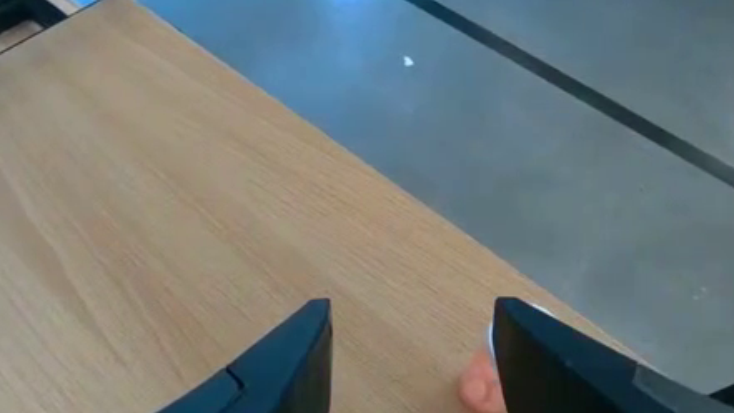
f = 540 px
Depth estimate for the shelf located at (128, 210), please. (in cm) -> 26.1 cm
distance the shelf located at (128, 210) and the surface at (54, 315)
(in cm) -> 5.8 cm
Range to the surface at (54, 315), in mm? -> 229 mm
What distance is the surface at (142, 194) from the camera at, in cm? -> 26.7 cm
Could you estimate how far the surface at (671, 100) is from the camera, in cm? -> 176.6 cm
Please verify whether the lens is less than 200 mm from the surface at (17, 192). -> no
